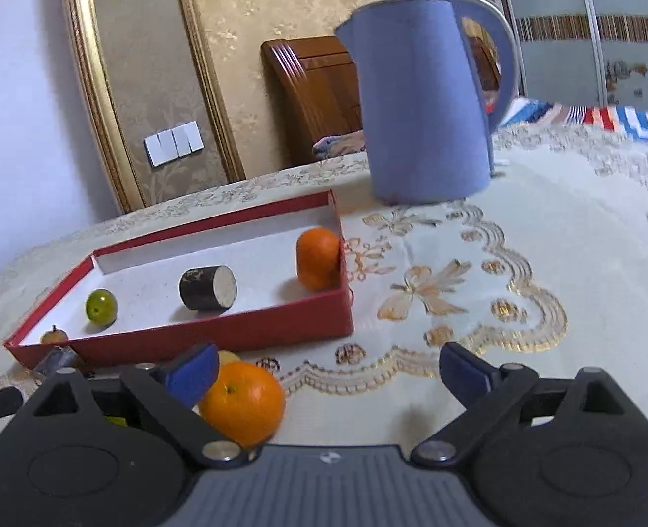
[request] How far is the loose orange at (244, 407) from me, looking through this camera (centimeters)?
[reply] 15.6 cm
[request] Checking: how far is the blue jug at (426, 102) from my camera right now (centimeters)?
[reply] 34.6 cm
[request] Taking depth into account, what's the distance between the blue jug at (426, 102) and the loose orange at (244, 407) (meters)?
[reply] 0.333 m
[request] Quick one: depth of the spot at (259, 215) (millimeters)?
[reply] 389 mm
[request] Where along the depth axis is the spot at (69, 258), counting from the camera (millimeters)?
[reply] 543 mm
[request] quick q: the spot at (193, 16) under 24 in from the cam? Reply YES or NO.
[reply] NO
